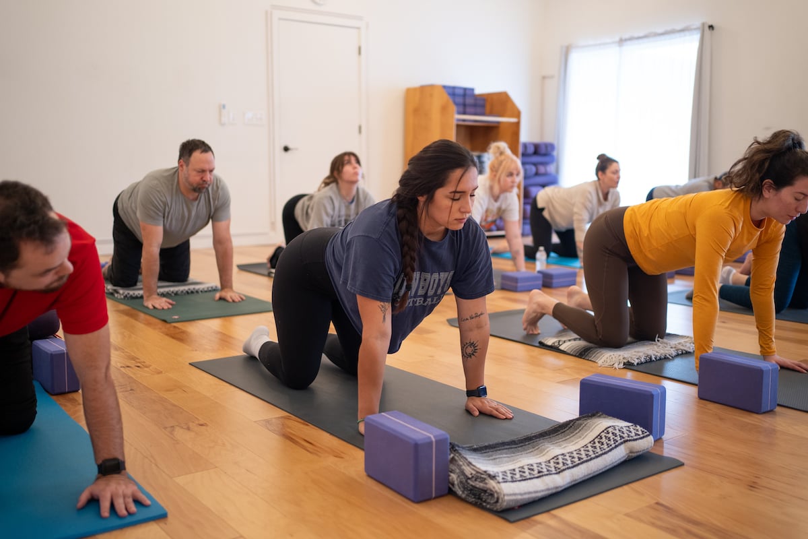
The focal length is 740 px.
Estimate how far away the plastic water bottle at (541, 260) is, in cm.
530.5
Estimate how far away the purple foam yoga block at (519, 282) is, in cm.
463.7
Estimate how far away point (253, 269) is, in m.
5.32
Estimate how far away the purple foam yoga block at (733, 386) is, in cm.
234.4
